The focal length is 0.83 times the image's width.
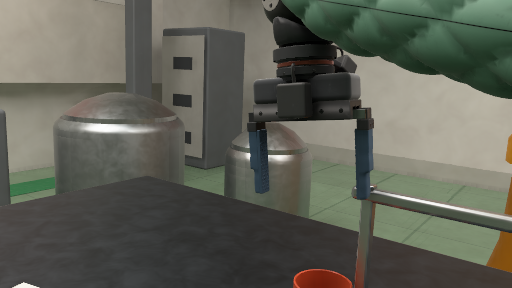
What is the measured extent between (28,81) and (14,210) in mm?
3965

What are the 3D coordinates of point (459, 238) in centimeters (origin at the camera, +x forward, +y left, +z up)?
(331.5, -157.6, -73.2)

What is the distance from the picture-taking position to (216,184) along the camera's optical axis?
4.60 m

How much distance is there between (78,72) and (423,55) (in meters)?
5.16

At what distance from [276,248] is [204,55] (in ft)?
14.31

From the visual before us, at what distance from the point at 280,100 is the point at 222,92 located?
16.018 feet

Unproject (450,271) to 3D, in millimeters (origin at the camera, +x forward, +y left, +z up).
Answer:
(814, -370, -243)

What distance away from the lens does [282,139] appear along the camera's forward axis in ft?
9.01

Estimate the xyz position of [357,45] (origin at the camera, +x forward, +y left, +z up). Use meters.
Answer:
(0.369, -0.087, 0.085)

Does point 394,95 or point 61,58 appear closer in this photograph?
point 61,58

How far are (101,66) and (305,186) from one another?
3.43 m

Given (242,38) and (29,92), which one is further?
(242,38)

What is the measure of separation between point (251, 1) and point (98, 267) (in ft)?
21.94

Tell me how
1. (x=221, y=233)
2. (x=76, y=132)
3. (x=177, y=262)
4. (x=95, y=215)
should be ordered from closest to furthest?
(x=177, y=262)
(x=221, y=233)
(x=95, y=215)
(x=76, y=132)

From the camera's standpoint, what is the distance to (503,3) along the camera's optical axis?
0.25m

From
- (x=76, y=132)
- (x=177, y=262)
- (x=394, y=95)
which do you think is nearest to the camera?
(x=177, y=262)

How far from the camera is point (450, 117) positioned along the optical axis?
5347 millimetres

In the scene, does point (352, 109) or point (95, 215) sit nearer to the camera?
point (352, 109)

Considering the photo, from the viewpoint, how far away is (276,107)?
0.47 metres

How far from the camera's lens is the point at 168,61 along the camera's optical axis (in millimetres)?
5346

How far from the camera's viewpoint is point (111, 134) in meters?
2.65

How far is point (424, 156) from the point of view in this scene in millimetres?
5589

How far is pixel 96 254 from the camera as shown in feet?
2.71
